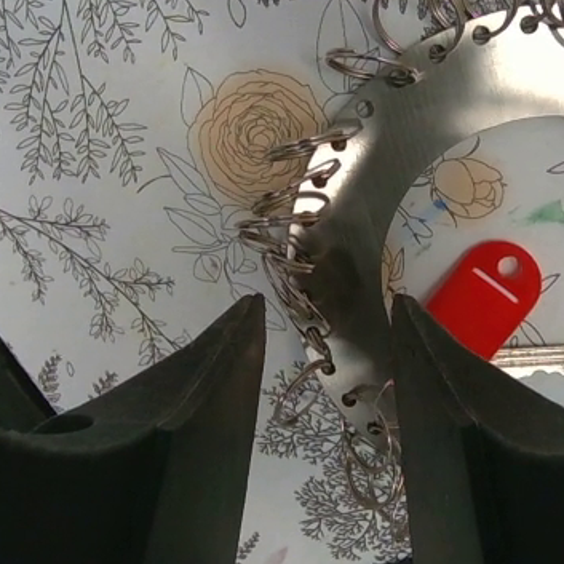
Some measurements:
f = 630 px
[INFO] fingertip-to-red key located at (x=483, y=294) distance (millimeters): 47
